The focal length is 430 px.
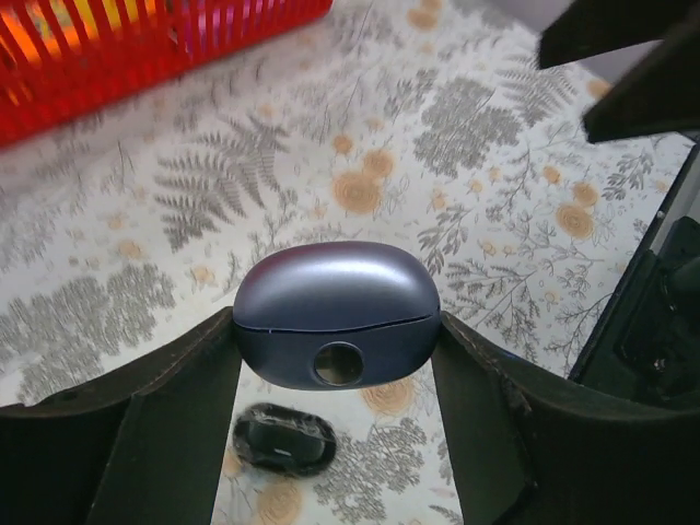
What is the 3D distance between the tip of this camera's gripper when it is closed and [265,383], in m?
0.173

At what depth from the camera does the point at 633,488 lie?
0.050 m

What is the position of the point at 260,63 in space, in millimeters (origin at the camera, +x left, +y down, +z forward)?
(83, -208, 438)

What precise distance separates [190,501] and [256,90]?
400mm

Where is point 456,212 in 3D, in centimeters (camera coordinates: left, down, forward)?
(-10.7, -5.0, 40.0)

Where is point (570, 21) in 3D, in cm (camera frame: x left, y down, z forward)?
(-11.1, -11.9, 20.5)

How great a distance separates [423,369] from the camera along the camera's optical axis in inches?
12.88

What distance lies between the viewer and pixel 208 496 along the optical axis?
10.7 centimetres

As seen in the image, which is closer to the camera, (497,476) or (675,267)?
(497,476)

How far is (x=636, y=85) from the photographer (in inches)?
5.51

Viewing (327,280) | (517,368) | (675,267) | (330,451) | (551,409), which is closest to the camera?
(551,409)

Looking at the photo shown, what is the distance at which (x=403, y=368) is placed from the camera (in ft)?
0.415

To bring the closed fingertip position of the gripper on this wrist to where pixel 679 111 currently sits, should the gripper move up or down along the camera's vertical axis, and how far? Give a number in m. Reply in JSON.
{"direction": "up", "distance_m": 0.070}

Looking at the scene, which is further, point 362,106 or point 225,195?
point 362,106

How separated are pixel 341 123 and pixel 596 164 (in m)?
0.284

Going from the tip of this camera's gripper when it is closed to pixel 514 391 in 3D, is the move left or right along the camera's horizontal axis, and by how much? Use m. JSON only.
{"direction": "right", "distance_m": 0.034}

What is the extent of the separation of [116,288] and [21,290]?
0.063 metres

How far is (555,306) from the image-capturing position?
0.374 m

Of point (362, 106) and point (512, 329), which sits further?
point (362, 106)

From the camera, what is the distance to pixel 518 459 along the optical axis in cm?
7.4

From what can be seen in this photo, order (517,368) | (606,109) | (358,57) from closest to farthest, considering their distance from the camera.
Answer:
(517,368), (606,109), (358,57)

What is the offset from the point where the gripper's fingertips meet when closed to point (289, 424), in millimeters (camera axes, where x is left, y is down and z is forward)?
(31, 82, 120)

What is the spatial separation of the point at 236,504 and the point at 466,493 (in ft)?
0.689

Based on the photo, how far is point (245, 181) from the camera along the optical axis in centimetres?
37.2

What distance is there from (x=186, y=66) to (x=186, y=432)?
0.398 metres

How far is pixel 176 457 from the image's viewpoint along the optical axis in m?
0.086

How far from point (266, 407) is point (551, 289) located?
268 millimetres
